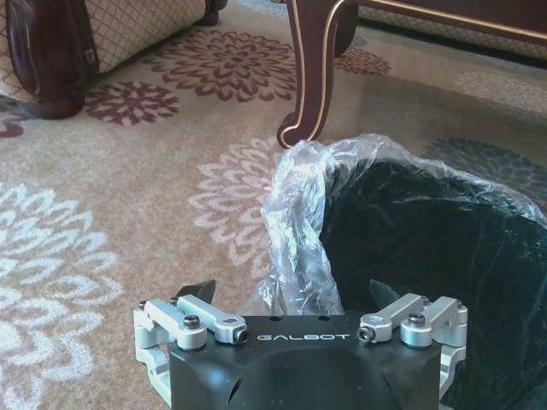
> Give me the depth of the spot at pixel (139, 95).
around 842 mm
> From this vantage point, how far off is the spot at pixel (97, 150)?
around 658 mm
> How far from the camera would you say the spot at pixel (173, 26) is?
around 1050 mm
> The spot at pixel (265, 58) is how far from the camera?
around 1147 mm
